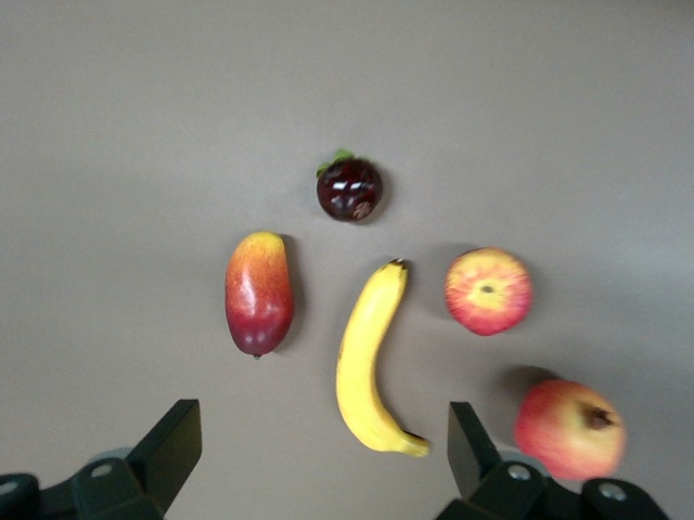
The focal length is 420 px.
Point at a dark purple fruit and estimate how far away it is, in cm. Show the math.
Pixel: (350, 184)
Opposite edges: (325, 164), (371, 210)
Span in pixels = √((371 − 325)² + (210 − 164)²) = 65 px
True span ≈ 5.9 cm
Depth = focal length × true span / span in pixels = 420 × 5.9 / 65 = 38.1 cm
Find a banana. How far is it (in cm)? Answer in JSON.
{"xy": [367, 417], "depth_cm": 39.5}
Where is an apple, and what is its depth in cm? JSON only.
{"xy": [567, 427], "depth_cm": 31.9}
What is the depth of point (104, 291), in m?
0.494
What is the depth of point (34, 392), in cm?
52.9
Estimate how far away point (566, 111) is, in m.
0.369
